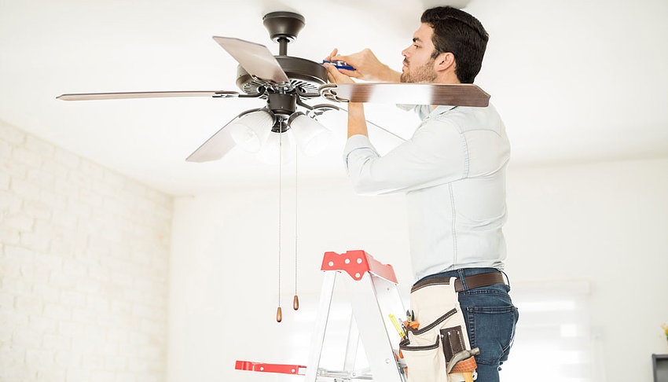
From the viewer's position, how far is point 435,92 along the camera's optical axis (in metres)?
1.54

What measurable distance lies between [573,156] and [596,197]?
0.33 m

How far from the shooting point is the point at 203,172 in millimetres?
4227

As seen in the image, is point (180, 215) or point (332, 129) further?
point (180, 215)

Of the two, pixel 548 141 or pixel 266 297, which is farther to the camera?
pixel 266 297

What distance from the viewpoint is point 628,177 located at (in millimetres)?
3947

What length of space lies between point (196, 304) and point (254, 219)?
0.76 metres

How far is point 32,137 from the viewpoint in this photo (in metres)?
3.56

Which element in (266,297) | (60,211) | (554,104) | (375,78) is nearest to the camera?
(375,78)

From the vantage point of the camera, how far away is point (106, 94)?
2.01m

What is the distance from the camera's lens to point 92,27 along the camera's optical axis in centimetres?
247

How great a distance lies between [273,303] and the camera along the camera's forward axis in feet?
14.4

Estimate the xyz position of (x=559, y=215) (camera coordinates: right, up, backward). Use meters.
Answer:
(1.45, -0.16, -4.00)

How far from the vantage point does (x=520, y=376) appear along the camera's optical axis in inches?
148

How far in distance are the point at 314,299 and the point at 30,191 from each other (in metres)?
1.89

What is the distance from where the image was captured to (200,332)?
4.50 meters

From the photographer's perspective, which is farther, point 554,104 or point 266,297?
point 266,297

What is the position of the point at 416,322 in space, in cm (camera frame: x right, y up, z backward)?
(21, -33, -156)

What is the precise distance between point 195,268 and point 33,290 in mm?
1344

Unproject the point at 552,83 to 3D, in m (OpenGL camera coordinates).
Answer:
(1.03, 0.51, -2.95)

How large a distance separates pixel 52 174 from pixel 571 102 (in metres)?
2.94

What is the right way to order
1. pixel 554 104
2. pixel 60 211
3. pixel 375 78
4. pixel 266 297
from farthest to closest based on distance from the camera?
pixel 266 297 > pixel 60 211 > pixel 554 104 > pixel 375 78

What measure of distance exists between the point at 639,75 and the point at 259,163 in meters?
2.24
